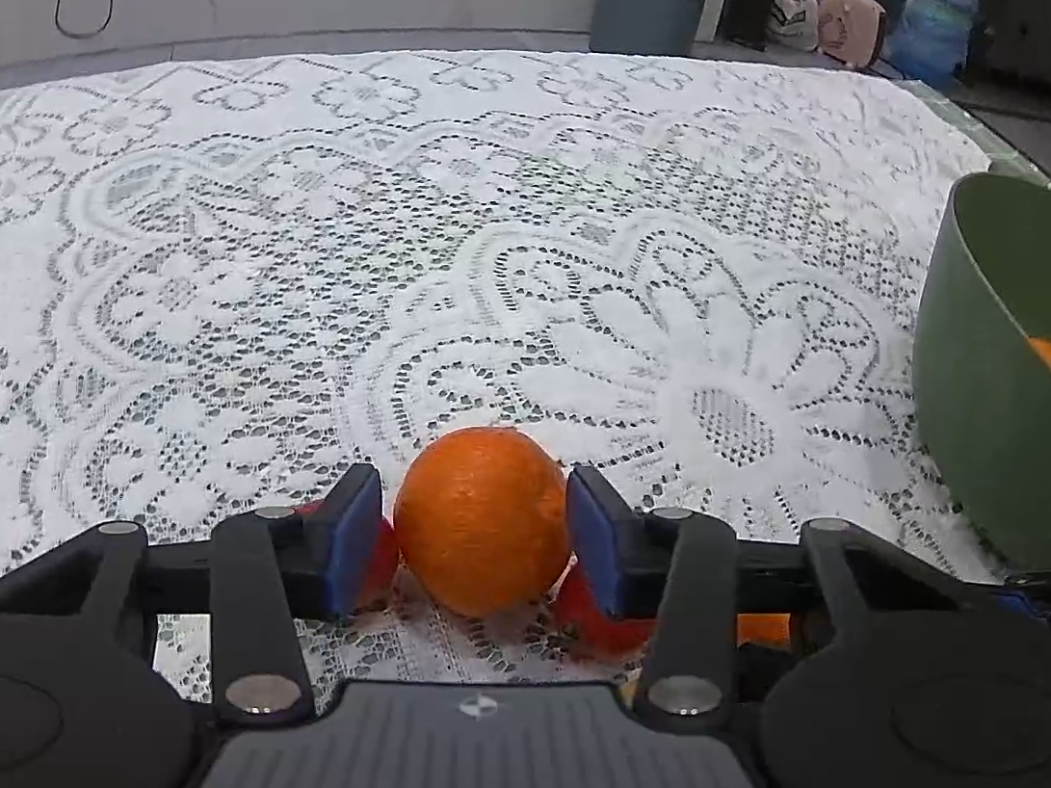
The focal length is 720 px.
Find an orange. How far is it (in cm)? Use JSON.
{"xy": [481, 529], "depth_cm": 15.7}
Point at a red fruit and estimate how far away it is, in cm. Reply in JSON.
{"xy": [609, 638], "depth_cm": 15.9}
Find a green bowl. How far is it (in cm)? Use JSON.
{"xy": [1021, 264], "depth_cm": 27.4}
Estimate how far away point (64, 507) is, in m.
0.18
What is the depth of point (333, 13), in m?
1.51
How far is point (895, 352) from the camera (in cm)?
28.4
